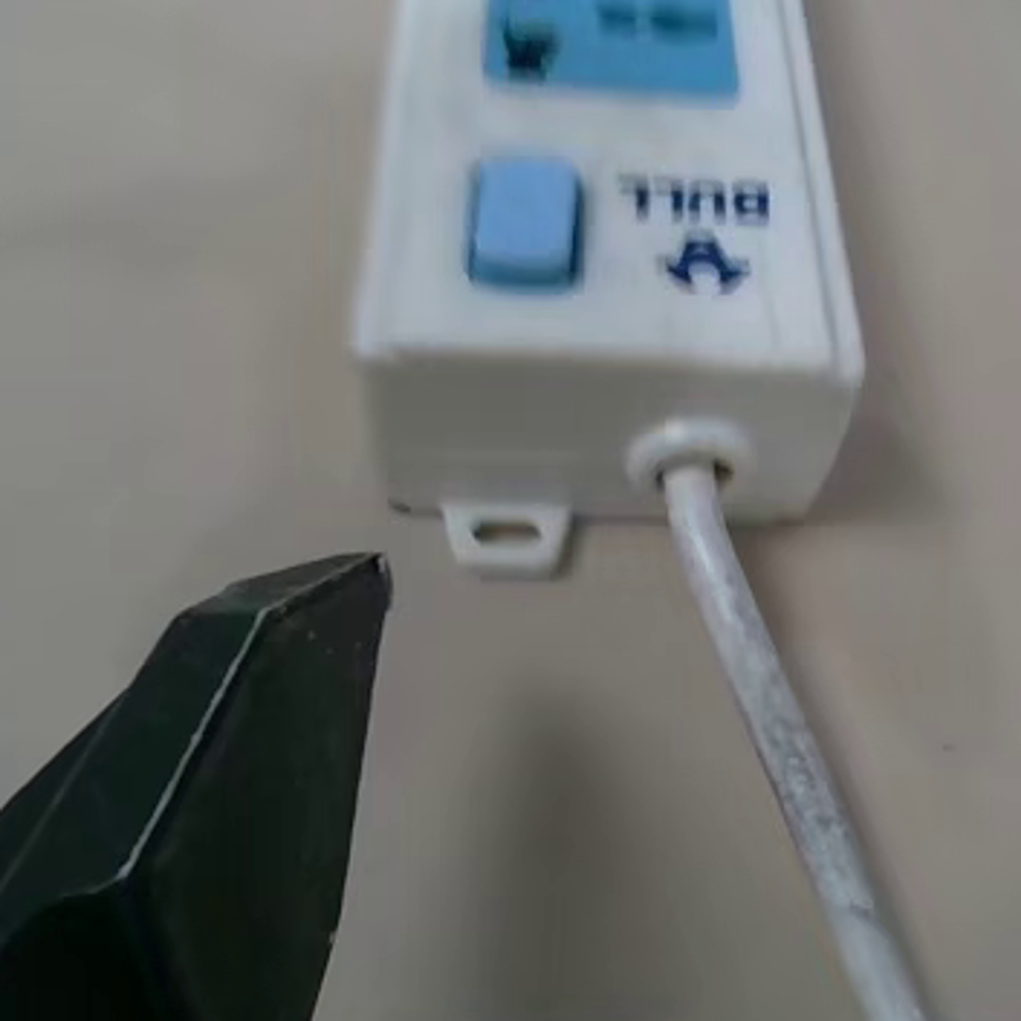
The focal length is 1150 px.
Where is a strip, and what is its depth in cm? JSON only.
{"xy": [608, 131], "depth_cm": 14.5}
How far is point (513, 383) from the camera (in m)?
0.128
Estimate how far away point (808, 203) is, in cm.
14.4
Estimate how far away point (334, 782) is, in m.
0.087
